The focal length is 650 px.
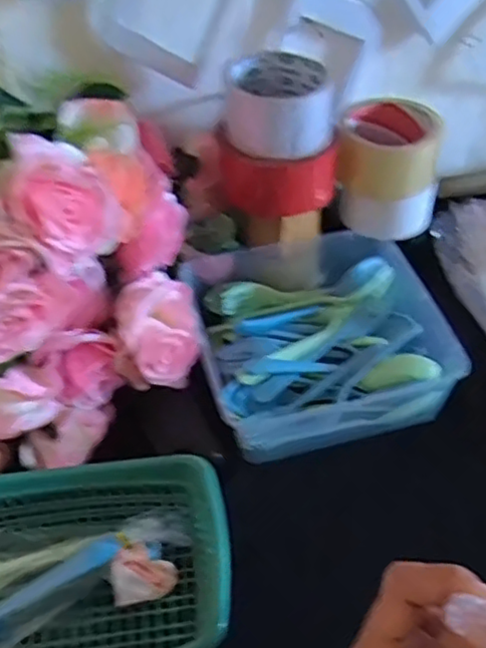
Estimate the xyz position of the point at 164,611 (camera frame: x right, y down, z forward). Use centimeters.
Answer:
(-5.5, 20.0, 43.5)

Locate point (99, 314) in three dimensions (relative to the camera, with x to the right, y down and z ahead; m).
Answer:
(-0.110, -0.003, 0.533)

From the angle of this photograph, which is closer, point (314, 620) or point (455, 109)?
point (314, 620)

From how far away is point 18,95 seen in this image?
56.6 cm

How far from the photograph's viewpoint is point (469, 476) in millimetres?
544

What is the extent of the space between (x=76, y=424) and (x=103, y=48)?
0.33 m

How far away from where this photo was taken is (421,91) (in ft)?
2.24

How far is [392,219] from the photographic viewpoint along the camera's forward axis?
0.64 m

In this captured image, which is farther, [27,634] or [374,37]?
[374,37]

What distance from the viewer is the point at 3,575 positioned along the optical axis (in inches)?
17.63

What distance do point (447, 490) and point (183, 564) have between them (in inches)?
9.43

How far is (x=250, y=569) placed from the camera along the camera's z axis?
1.660 ft

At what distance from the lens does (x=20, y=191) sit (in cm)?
42.9

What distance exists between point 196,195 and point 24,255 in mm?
236

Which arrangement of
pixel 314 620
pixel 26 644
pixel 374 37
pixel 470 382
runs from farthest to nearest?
pixel 374 37 > pixel 470 382 > pixel 314 620 > pixel 26 644

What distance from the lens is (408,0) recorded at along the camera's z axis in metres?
0.62

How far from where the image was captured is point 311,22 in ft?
2.04

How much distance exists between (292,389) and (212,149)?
8.98 inches

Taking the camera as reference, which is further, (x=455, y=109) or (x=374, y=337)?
(x=455, y=109)

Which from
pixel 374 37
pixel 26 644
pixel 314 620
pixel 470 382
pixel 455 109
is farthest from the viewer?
pixel 455 109

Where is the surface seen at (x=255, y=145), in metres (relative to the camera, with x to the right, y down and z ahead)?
(0.014, -0.146, 0.591)

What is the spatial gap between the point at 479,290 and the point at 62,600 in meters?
0.48

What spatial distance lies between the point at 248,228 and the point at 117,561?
12.78 inches
